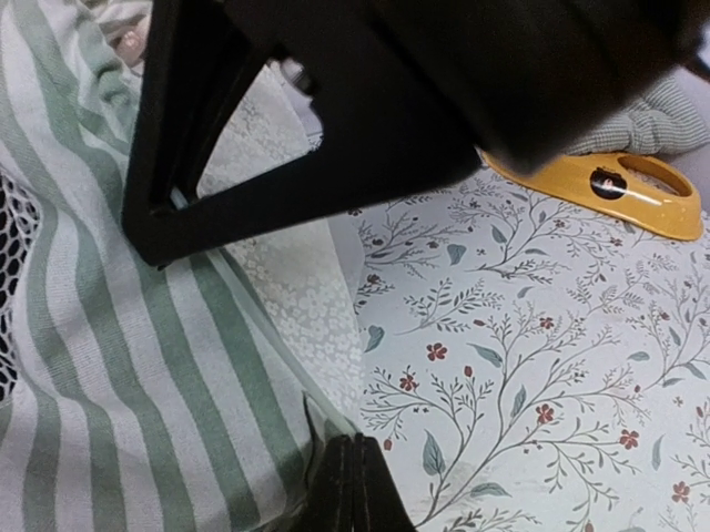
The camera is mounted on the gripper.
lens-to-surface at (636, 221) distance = 0.388m.
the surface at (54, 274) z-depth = 0.074m.
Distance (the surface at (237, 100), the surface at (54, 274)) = 0.063m.
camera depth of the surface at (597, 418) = 0.221m.
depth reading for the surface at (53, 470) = 0.061m.
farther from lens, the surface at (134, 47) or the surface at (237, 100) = The surface at (134, 47).
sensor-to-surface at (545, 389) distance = 0.246m.
